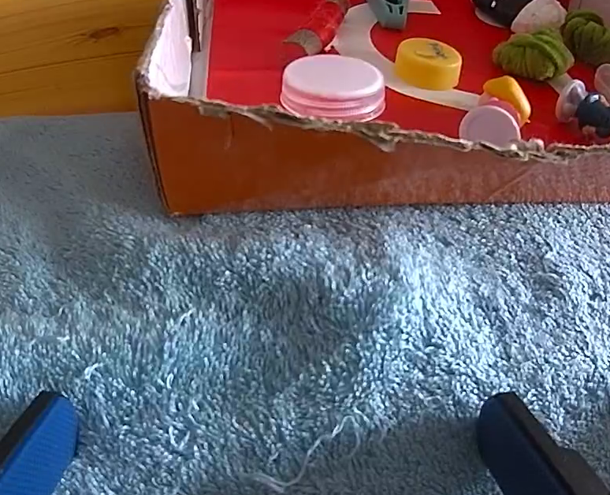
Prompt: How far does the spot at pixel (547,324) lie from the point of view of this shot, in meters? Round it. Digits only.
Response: 0.13

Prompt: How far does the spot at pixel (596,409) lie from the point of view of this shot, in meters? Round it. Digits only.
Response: 0.11

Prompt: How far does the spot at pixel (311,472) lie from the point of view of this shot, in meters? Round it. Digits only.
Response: 0.10

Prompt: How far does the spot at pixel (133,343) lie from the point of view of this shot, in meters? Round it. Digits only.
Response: 0.12

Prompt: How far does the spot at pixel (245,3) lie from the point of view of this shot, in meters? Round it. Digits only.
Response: 0.25

